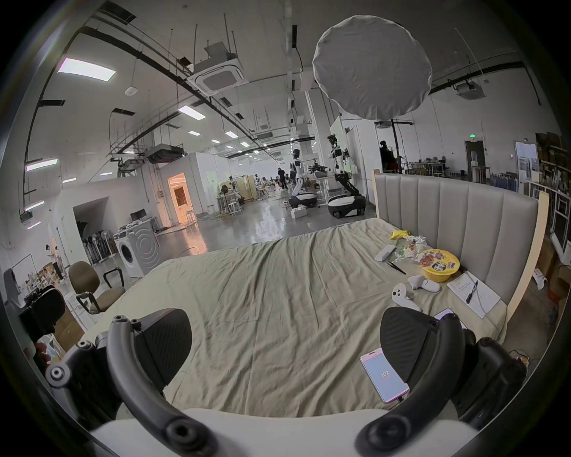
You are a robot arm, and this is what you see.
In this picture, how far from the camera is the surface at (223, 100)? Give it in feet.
18.9ft
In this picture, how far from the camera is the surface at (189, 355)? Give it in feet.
1.3ft
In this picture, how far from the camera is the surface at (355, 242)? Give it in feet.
3.1ft
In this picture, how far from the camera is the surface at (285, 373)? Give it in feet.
1.1ft
